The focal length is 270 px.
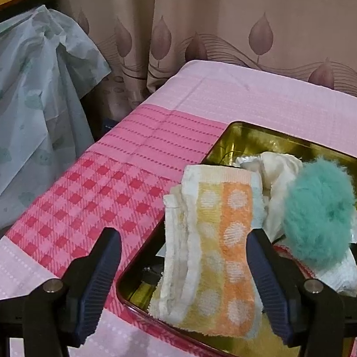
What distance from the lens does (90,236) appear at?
0.264m

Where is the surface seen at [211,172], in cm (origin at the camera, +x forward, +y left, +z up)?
(20.4, -2.5, 0.4)

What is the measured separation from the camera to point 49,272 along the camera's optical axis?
235 millimetres

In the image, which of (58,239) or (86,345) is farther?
(58,239)

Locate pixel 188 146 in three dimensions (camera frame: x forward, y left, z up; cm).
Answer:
(35.7, -1.3, 4.3)

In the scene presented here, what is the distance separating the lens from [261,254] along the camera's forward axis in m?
0.098

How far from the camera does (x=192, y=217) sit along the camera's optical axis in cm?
18.2

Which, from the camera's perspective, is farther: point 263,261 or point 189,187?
point 189,187

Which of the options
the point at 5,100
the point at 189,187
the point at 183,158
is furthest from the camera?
the point at 5,100

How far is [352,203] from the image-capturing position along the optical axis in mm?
183

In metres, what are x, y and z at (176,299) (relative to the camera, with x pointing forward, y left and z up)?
(0.141, 0.001, -0.068)

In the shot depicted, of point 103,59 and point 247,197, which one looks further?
point 103,59

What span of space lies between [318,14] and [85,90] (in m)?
0.709

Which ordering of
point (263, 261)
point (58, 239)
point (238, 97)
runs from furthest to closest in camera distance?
point (238, 97), point (58, 239), point (263, 261)

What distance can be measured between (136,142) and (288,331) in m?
0.328

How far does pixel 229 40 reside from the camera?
1.659 feet

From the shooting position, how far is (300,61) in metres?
0.452

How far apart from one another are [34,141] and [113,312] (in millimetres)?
565

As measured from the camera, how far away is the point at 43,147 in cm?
64.5

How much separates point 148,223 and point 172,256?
113 millimetres

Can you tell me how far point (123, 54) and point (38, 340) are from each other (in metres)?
0.590

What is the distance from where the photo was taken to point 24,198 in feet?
2.143

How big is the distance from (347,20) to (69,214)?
534 millimetres
